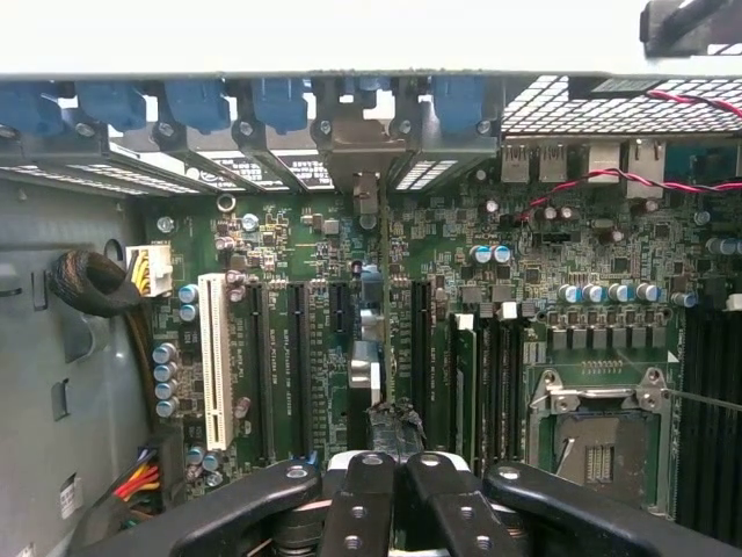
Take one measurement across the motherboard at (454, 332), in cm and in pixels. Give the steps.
Physical span ≈ 27.4 cm
Endpoints: (153, 321), (682, 342)
Span in the image = √((682 - 153)² + (342 - 321)²) = 529 px
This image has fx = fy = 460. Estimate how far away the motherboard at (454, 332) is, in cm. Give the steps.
Distance from the camera = focal length · physical span / span in the image = 460 · 27.4 / 529 = 23.8 cm
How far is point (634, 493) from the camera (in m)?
0.243
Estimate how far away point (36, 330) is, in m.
0.159
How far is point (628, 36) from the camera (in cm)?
7.7
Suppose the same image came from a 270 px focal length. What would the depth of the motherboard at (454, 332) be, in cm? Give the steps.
Distance from the camera = focal length · physical span / span in the image = 270 · 27.4 / 529 = 14.0 cm
